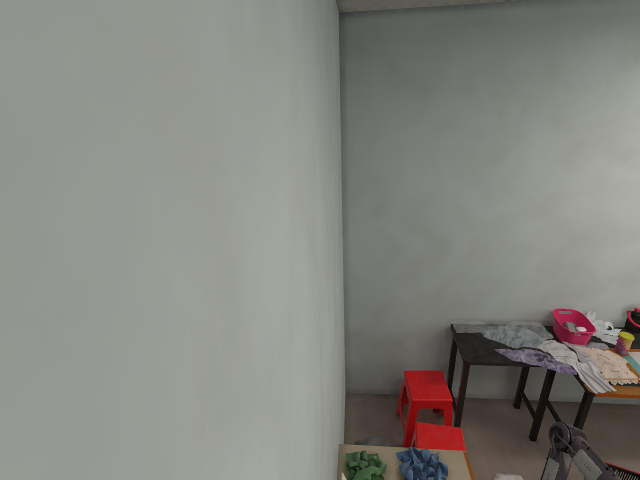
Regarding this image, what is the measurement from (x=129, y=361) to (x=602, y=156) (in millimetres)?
2621

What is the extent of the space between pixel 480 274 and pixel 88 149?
260.2 cm

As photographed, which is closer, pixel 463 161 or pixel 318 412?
pixel 318 412

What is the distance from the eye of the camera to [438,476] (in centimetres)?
153.0

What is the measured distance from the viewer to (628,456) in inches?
93.77

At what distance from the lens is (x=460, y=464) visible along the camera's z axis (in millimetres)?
1612

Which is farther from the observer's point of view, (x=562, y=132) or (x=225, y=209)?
(x=562, y=132)

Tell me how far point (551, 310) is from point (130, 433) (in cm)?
292.1

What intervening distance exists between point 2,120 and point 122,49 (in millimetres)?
64

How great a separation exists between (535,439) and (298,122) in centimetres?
293.7

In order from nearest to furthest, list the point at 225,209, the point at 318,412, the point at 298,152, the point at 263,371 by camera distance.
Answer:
the point at 225,209 < the point at 263,371 < the point at 298,152 < the point at 318,412

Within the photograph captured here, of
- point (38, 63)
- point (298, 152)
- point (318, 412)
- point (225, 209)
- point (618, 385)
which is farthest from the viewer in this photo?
point (618, 385)

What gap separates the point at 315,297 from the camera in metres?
0.79

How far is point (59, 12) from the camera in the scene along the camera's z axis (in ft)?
0.35

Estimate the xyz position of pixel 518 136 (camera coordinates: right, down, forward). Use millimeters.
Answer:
(1143, -596, 2060)

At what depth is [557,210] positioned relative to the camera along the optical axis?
2.21 meters

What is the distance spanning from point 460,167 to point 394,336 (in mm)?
1316

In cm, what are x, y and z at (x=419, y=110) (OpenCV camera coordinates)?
(57.1, -74.3, 205.2)

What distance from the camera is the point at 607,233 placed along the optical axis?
223.8 centimetres

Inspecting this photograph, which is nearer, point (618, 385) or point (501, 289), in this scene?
point (618, 385)

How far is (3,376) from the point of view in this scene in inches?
3.58

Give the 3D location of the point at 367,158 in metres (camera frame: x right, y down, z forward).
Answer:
(0.290, -0.498, 2.187)

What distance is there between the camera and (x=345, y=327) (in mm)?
2707
